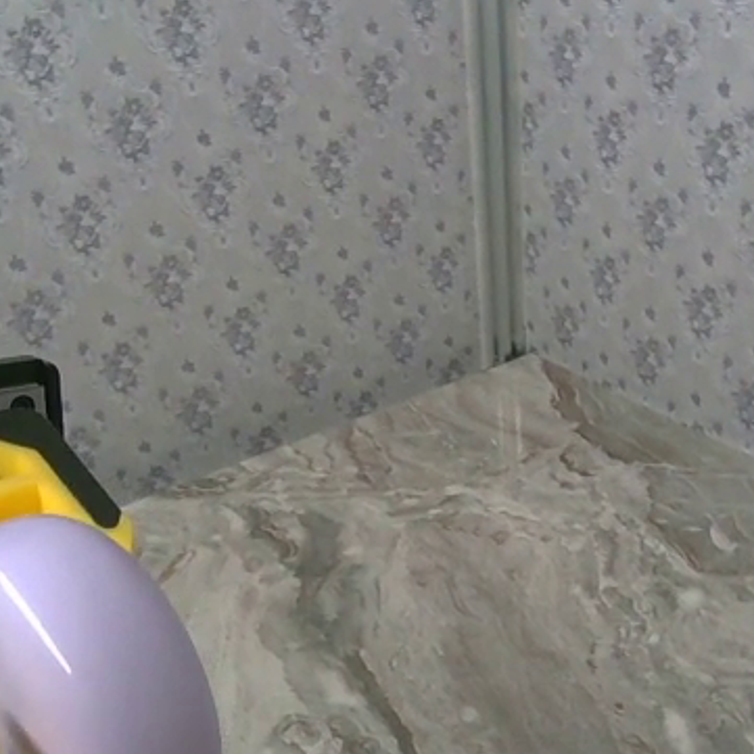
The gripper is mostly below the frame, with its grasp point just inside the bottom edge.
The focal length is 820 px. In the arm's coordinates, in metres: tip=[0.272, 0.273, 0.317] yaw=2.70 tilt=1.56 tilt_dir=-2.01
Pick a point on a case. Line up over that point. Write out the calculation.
Case: at (74, 694)
Spot straight below the gripper: below the image
Offset right in the image ≈ -0.036 m
Offset up in the image ≈ 0.004 m
Image right, in the arm's axes = (cos(yaw), sin(yaw)) = (cos(2.70), sin(2.70)) = (-0.904, 0.427)
Image up, in the arm's axes = (-sin(yaw), cos(yaw)) = (-0.427, -0.904)
Move = offset right × image right + offset up × image up = -0.036 × (-0.904, 0.427) + 0.004 × (-0.427, -0.904) = (0.031, -0.019) m
New position = tip + move = (0.272, 0.273) + (0.031, -0.019) = (0.303, 0.254) m
Distance to move = √(0.031² + (-0.019)²) = 0.036 m
Lined up already (within 0.02 m)? 0.036 ≥ 0.02, so no
